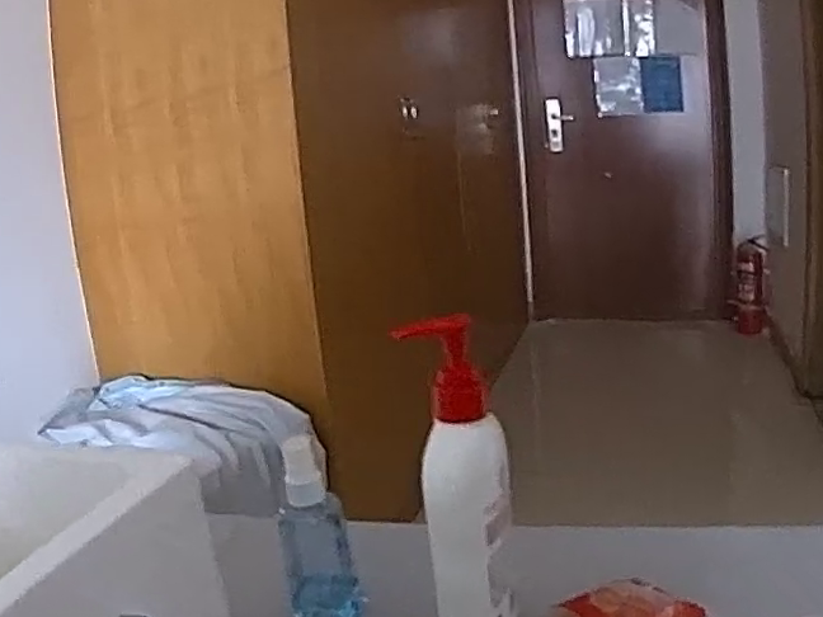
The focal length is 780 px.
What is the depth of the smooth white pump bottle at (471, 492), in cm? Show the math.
Real size ≈ 4.8 cm
Edges: (421, 501), (511, 486)
Size in pixels = √((511 − 421)² + (501 − 486)²) = 91 px
Distance = focal length × real size ÷ size in pixels = 780 × 4.8 ÷ 91 = 41.1 cm
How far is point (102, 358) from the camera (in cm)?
165.5
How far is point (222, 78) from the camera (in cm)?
135.5
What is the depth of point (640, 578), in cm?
50.3
